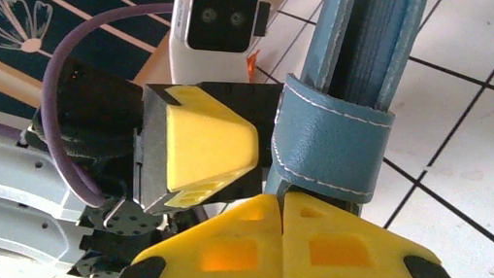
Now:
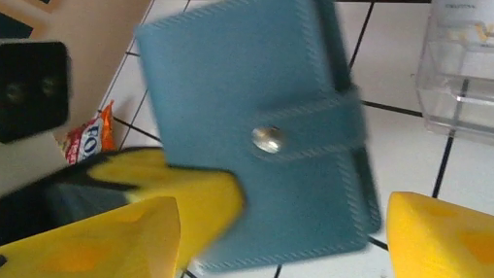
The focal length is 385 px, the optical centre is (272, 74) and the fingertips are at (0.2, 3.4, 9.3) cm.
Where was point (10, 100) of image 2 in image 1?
[204, 20]
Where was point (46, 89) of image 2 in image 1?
[234, 21]
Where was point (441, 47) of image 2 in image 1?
out of view
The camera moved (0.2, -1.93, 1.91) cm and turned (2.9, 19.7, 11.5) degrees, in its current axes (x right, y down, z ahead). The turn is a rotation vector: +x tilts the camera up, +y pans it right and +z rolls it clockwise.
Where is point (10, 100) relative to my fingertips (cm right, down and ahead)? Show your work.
In image 1: (204, 20)
Lens distortion: small
Without the rotation = (204, 20) rotated by (-2.9, -19.7, -11.5) degrees = (45, 65)
Disparity in x = 45 − 10 = 35 px
Pixels from centre = 45 − 272 = -227 px
Depth = (focal length × move right − pixels from centre × move ahead) ÷ disparity = (385 × 0.2 − (-227) × 1.91) ÷ 35 = (77 − (-433.57)) ÷ 35 = 510.57 ÷ 35 = 14.6 cm
Right of the camera ≈ -10.1 cm
Down from the camera ≈ 1.0 cm
Offset = (right, down, depth) − fingertips = (-10.1, 1.0, 14.6) − (0.2, 3.4, 9.3) = (-10.3, -2.4, 5.3) cm
If I closed now, would that point be between the fingertips? no
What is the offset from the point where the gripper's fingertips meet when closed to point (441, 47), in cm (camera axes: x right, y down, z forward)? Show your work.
In image 1: out of view, so can't triangulate
Depth by eye ≈ 26.4 cm
Right of the camera = (x − centre x) × depth ÷ focal length = (441 − 272) × 26.4 ÷ 385 = 11.6 cm
Down from the camera = (y − centre y) × depth ÷ focal length = (47 − 74) × 26.4 ÷ 385 = -1.9 cm
Offset = (right, down, depth) − fingertips = (11.6, -1.9, 26.4) − (0.2, 3.4, 9.3) = (11.4, -5.3, 17.1) cm
If I closed now, would that point be between the fingertips? no
